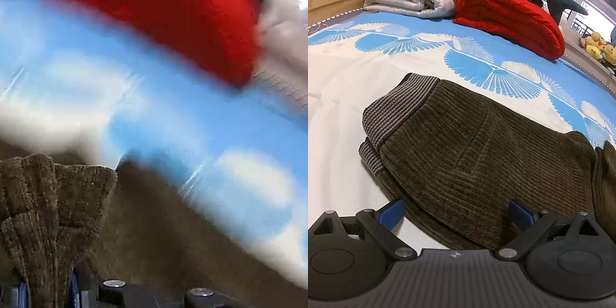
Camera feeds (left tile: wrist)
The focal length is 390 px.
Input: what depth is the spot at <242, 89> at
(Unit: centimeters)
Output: 99.2 centimeters
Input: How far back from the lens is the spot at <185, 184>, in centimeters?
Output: 45.3 centimeters
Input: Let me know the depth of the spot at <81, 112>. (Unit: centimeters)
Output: 48.5 centimeters
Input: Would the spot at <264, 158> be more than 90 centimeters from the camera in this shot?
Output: no
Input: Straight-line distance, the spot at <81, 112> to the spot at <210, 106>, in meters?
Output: 0.333 meters
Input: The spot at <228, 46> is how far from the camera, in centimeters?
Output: 88.3 centimeters
